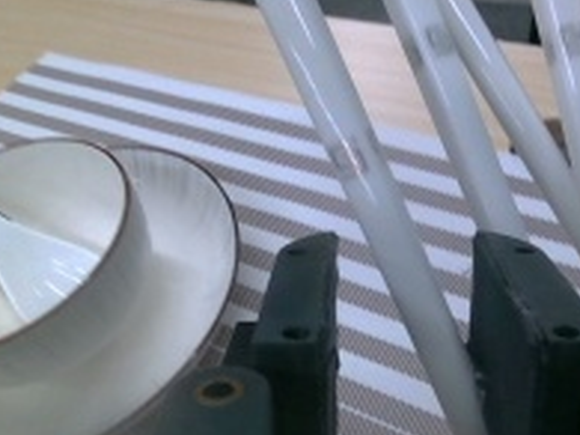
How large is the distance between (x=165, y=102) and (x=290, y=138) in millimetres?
104

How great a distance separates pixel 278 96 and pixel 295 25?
321 millimetres

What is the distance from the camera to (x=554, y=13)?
109 mm

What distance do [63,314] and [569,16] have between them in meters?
0.20

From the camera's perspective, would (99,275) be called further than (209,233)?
No

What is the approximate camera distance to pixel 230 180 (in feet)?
1.23

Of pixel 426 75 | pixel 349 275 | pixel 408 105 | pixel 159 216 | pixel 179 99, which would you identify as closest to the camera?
pixel 426 75

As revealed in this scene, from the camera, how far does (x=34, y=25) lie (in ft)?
1.86

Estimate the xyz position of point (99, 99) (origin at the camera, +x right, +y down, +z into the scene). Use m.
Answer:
(-0.131, -0.081, 0.465)

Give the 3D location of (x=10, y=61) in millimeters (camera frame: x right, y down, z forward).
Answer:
(-218, -122, 533)

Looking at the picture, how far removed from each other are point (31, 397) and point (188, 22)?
31.4cm

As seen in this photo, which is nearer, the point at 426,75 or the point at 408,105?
the point at 426,75

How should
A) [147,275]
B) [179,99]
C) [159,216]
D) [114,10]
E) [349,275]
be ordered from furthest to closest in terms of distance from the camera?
[114,10]
[179,99]
[159,216]
[349,275]
[147,275]

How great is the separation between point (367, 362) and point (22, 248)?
0.16 meters

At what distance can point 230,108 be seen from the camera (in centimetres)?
42.2

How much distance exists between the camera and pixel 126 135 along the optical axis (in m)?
0.43

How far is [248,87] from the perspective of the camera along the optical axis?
0.43 m

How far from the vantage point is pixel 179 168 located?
1.138 ft

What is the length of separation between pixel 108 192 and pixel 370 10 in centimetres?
151.4

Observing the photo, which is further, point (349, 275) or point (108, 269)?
point (349, 275)

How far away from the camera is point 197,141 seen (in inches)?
16.02

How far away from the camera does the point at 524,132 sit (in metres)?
0.10

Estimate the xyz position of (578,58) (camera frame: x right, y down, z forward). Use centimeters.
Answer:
(5.0, -2.8, 10.8)
